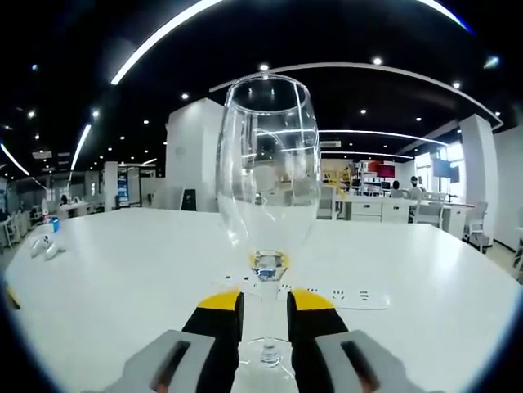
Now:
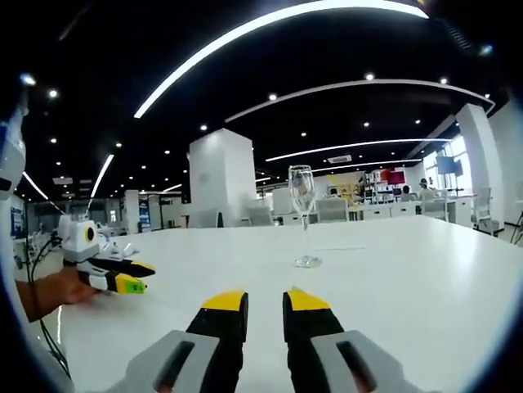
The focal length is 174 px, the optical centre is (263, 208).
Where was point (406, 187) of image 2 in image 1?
[396, 183]
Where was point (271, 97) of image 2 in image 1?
[263, 67]
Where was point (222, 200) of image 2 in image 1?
[197, 176]
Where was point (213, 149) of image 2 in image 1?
[193, 120]
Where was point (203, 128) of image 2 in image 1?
[185, 96]
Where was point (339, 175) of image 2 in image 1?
[325, 160]
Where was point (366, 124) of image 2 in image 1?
[363, 112]
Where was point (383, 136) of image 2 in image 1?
[379, 127]
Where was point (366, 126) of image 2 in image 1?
[362, 114]
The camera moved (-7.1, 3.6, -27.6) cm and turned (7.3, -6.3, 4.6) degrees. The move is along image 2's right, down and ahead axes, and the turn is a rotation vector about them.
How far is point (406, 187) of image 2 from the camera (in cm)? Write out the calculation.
In image 1: (396, 183)
Lens distortion: too large to triangulate
Estimated depth ≈ 304.8 cm
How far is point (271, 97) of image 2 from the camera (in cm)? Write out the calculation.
In image 1: (263, 67)
Lens distortion: too large to triangulate
Estimated depth ≈ 241.1 cm
